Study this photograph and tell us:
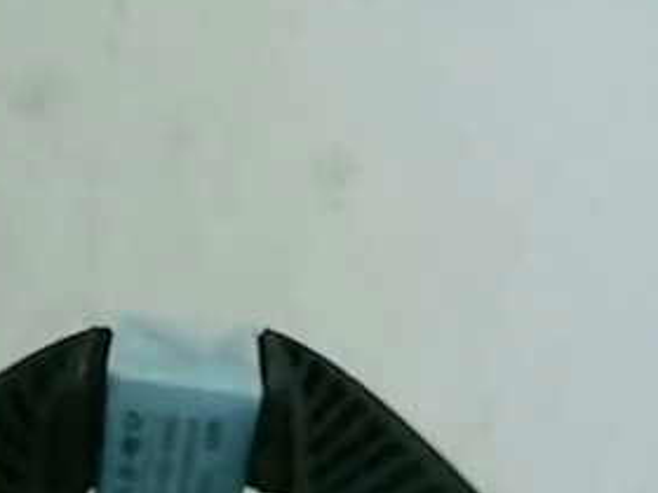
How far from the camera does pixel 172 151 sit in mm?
283

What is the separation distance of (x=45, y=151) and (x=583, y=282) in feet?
0.50

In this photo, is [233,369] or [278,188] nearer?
[233,369]

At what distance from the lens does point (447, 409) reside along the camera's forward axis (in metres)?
0.29

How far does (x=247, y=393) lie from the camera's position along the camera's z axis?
0.404ft

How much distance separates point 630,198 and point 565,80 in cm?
3.9

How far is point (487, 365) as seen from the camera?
0.29 m

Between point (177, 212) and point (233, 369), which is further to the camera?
point (177, 212)

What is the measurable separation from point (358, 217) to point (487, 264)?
0.04 m

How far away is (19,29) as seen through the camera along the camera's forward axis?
0.28 meters

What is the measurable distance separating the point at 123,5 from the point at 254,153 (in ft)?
0.18

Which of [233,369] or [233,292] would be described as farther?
[233,292]

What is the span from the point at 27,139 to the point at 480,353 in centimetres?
13.4

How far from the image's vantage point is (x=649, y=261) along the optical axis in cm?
31.1

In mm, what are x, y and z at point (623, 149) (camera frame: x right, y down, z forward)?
(85, -28, 317)

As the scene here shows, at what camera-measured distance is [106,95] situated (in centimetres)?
28.3

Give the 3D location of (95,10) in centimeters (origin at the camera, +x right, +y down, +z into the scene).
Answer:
(-6.5, -6.6, 28.8)

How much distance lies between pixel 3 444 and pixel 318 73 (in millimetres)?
207

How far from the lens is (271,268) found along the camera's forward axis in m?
0.28

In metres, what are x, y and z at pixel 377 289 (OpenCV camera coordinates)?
(0.013, 0.012, 0.289)

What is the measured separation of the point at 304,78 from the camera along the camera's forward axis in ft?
0.98
